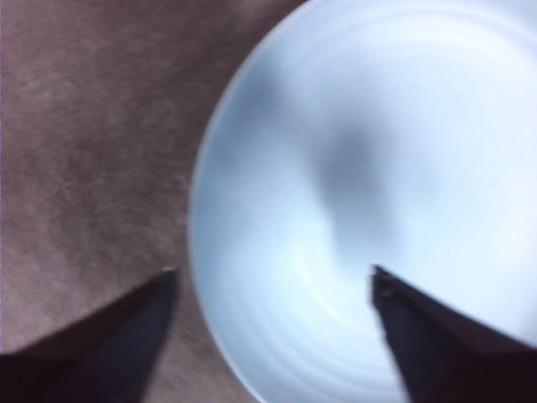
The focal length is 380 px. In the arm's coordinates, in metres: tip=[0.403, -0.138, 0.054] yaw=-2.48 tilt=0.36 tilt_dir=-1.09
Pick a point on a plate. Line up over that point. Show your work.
Plate: at (372, 134)
Going straight down, the gripper lands at: (268, 260)
Error right in the image ≈ 0.048 m
Error up in the image ≈ 0.057 m
Image right, in the arm's axes = (cos(yaw), sin(yaw)) = (cos(-2.48), sin(-2.48)) = (-0.789, -0.614)
Image up, in the arm's axes = (-sin(yaw), cos(yaw)) = (0.614, -0.789)
Move = error right * image right + error up * image up = 0.048 * (-0.789, -0.614) + 0.057 * (0.614, -0.789) = (-0.003, -0.074) m
New position = tip + move = (0.403, -0.138) + (-0.003, -0.074) = (0.400, -0.212) m
Length of the move = sqrt((-0.003)^2 + (-0.074)^2) = 0.074 m
Lined up before the move (within 0.02 m)? 0.074 >= 0.02, so no
